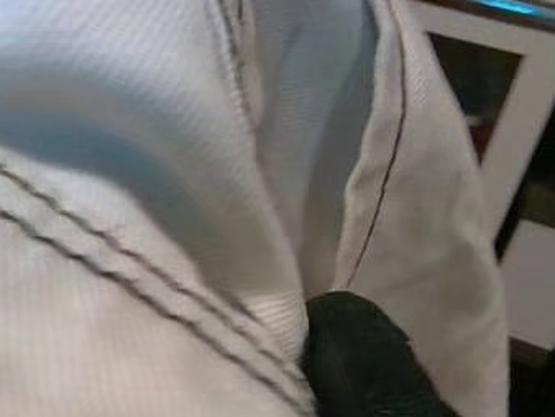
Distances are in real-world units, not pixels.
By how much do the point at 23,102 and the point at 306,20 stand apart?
0.044 meters

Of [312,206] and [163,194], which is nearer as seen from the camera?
[163,194]

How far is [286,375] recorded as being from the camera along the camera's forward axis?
70 millimetres

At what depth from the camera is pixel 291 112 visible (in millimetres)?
100

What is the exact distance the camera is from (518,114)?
3.134 feet

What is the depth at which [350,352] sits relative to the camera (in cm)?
7.3

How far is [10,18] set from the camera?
66 mm

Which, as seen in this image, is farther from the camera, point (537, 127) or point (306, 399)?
point (537, 127)

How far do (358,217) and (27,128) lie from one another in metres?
0.055

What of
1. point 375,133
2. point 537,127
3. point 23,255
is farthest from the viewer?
point 537,127

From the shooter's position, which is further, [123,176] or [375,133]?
[375,133]

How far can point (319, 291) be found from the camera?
4.19 inches

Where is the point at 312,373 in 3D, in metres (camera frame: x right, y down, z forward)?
(0.004, 0.019, 0.074)

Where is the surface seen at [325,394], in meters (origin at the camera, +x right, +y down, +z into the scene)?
(0.005, 0.020, 0.070)

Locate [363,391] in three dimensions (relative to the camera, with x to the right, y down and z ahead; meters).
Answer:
(0.009, 0.019, 0.067)

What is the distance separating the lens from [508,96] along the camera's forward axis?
3.140 feet

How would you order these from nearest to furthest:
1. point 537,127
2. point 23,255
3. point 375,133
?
1. point 23,255
2. point 375,133
3. point 537,127

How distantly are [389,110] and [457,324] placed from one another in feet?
0.168

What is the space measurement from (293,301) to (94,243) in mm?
30

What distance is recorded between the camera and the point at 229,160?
0.071 metres

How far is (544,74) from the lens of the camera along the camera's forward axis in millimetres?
931
